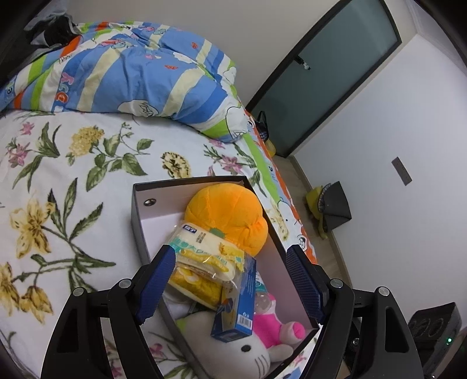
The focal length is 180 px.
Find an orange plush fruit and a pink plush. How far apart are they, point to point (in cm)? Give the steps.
Orange plush fruit: at (231, 215), depth ≈ 26.8 cm
Pink plush: at (271, 323), depth ≈ 23.6 cm
Offset in the image plane ≈ 19.0 cm
Depth offset = 26.8 - 23.6 = 3.2 cm
Total distance = sqrt(offset in the image plane^2 + depth offset^2) = sqrt(19.0^2 + 3.2^2) = 19.3 cm
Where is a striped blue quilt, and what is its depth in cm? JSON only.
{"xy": [131, 73], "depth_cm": 30.7}
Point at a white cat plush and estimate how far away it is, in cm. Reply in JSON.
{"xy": [233, 352], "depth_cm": 15.3}
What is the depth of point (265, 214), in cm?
30.7
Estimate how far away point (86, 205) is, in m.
0.248
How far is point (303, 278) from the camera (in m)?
0.084
